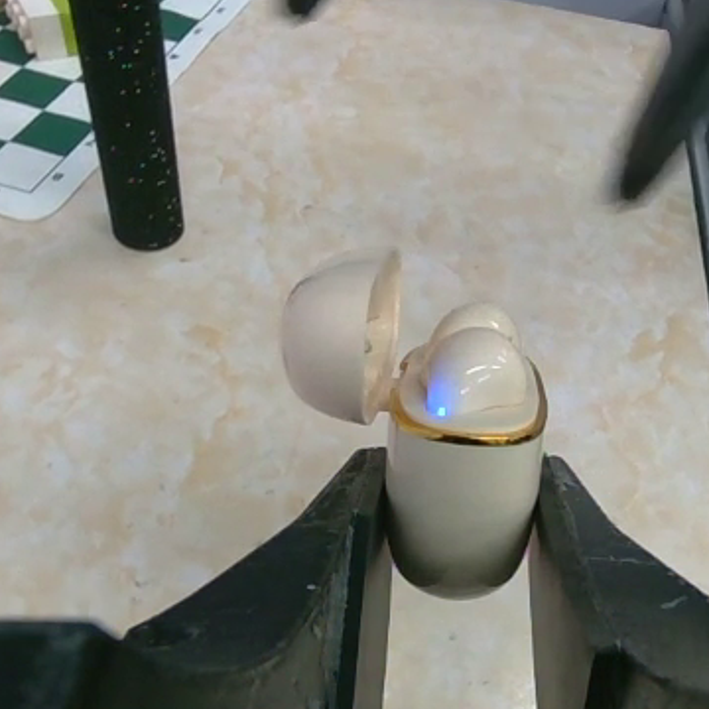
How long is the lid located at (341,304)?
22 mm
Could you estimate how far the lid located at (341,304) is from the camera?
112 mm
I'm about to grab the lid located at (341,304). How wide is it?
15 mm
